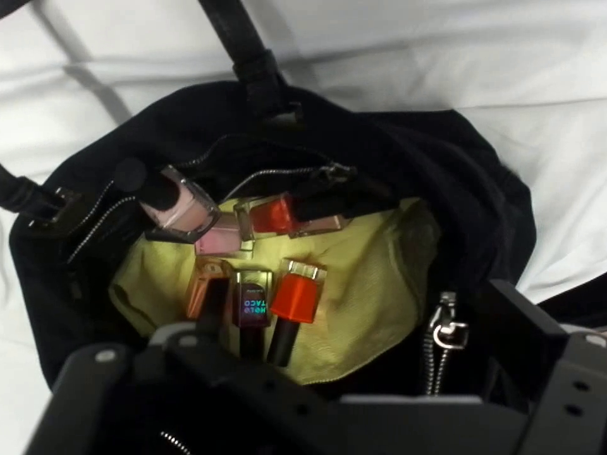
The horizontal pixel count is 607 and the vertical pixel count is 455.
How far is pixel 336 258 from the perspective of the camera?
355mm

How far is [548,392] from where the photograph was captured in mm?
93

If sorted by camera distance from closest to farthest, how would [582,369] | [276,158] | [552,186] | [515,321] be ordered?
[582,369] → [515,321] → [276,158] → [552,186]

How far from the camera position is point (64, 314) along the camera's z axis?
0.239m

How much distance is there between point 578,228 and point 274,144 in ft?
0.836

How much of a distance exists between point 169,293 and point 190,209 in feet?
0.456

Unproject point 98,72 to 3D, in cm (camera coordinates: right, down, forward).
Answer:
(-14.3, -10.8, 31.5)

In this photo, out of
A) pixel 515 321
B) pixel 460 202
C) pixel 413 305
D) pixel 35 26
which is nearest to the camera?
pixel 515 321

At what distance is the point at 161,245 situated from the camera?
0.341 metres

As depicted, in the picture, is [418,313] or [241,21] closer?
[241,21]

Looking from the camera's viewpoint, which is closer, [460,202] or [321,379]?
[460,202]

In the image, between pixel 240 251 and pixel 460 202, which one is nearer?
pixel 460 202

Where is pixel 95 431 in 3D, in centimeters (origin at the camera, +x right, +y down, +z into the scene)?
(-3.8, 3.7, 8.2)

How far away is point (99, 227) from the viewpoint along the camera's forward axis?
10.44 inches

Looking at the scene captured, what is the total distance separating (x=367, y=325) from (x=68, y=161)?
0.688ft

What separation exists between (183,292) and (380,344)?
163 mm

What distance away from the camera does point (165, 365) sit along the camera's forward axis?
0.108 meters

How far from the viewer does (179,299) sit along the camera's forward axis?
36.9cm

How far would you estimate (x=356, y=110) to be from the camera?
0.337 meters

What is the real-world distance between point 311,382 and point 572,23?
0.963 feet

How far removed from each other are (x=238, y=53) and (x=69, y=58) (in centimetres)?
19.2

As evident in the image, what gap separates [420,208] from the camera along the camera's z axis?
0.279m

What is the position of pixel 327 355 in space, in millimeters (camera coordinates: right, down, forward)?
(17, 92, 335)
